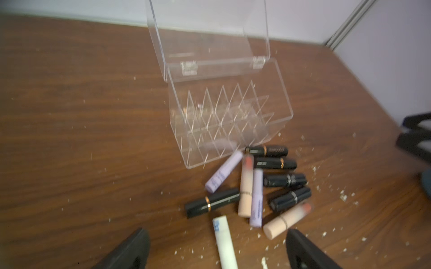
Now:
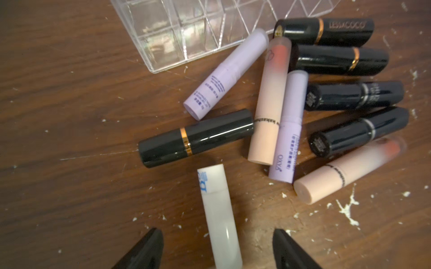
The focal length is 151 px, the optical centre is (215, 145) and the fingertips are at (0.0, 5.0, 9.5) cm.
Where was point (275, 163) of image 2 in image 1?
[252, 215]
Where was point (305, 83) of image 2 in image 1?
[262, 174]
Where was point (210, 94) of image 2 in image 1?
[218, 180]
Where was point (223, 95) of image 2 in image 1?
[224, 180]
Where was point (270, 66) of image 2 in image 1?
[244, 167]
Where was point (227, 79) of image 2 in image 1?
[226, 172]
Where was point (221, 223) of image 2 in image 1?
[227, 250]
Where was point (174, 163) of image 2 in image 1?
[200, 216]
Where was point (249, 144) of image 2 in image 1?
[238, 205]
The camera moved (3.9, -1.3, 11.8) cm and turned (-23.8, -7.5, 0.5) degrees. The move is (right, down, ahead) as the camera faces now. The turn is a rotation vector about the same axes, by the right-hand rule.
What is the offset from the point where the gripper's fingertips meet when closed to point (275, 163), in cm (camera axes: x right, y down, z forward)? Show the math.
In image 1: (252, 215)
Lens distortion: small, but non-square pixels can throw off triangulation
Estimated depth ≈ 11.4 cm
Right of the camera = (x − centre x) × depth ÷ focal length = (275 − 215) × 11.4 ÷ 151 = 4.5 cm
Down from the camera = (y − centre y) × depth ÷ focal length = (163 − 145) × 11.4 ÷ 151 = 1.4 cm
From the fingertips = (right, down, depth) − fingertips = (4.5, 1.4, 11.4) − (0.0, 5.0, 9.5) = (4.5, -3.6, 1.9) cm
Between the fingers? no
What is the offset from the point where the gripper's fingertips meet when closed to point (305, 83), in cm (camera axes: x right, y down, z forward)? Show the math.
In image 1: (262, 174)
Lens distortion: small, but non-square pixels can throw off triangulation
Estimated depth ≈ 12.3 cm
Right of the camera ≈ 7.3 cm
Down from the camera ≈ -4.8 cm
From the fingertips = (right, down, depth) − fingertips = (7.3, -4.8, 12.3) − (0.0, 5.0, 9.5) = (7.3, -9.8, 2.8) cm
Between the fingers? no
